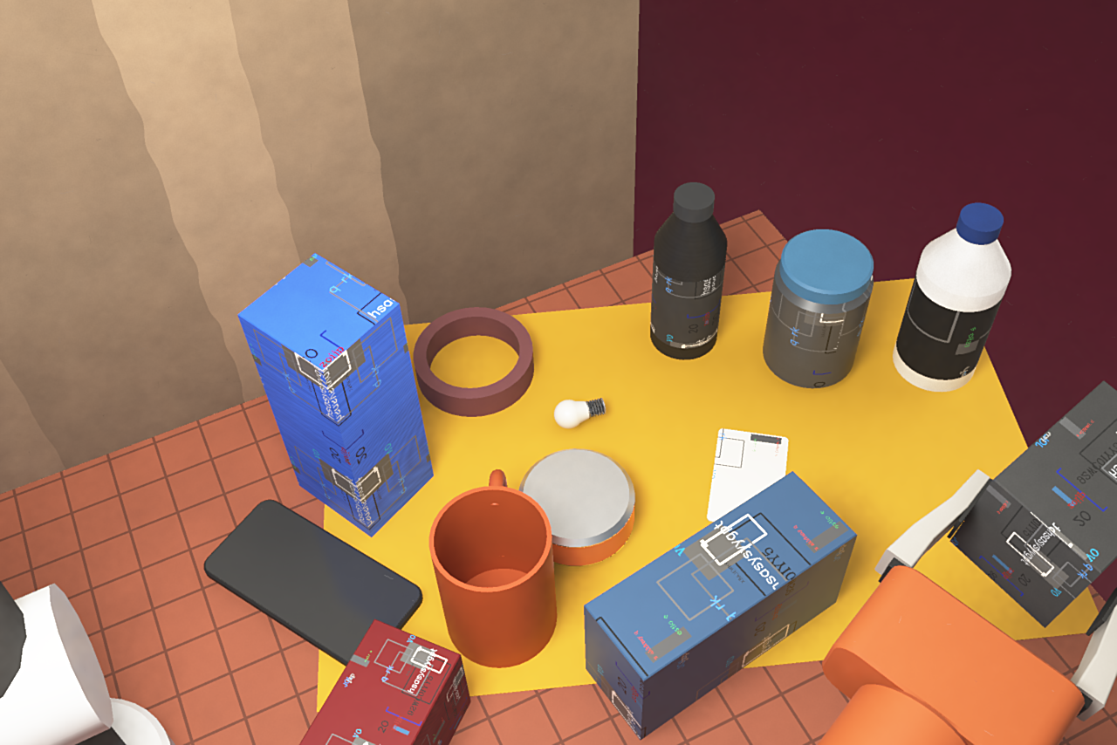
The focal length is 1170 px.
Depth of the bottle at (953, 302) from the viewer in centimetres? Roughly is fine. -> 86cm
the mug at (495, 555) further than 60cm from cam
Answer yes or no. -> Yes
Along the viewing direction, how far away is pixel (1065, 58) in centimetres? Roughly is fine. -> 268cm
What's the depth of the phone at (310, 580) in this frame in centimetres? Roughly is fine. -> 84cm
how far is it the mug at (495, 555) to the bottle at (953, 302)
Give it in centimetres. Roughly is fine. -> 38cm
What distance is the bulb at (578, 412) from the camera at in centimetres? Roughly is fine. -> 92cm
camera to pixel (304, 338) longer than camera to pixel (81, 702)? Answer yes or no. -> Yes
